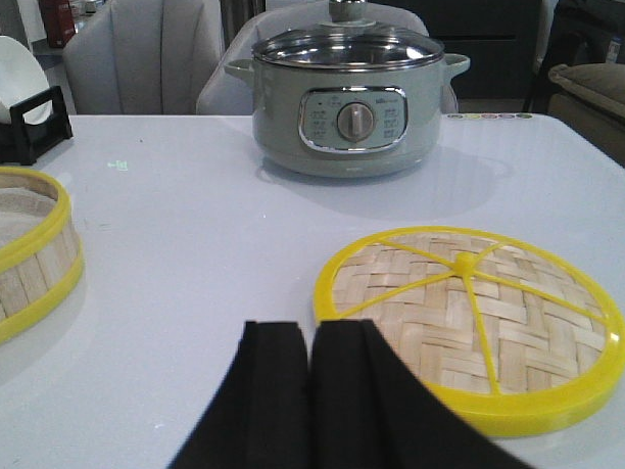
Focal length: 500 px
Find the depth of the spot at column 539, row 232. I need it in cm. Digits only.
50.5
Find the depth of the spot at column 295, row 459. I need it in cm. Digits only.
7.6
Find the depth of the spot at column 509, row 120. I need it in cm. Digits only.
82.1
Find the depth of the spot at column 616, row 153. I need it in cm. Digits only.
127.7
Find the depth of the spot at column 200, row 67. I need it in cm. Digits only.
139.5
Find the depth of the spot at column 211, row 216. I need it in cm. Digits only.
54.0
